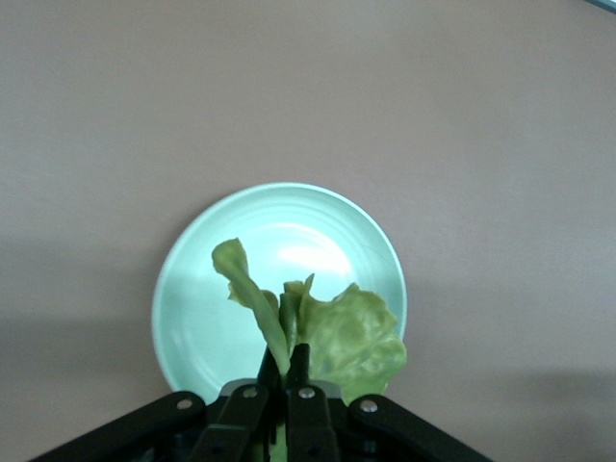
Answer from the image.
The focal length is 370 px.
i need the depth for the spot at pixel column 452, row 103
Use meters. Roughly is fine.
about 0.35 m
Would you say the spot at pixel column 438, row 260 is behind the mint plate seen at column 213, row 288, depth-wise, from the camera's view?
yes
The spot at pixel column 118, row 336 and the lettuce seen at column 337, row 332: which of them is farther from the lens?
the spot at pixel column 118, row 336
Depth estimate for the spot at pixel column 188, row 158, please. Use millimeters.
about 283 mm
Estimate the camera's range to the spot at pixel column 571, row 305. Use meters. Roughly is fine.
about 0.40 m
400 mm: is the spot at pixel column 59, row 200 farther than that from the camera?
no
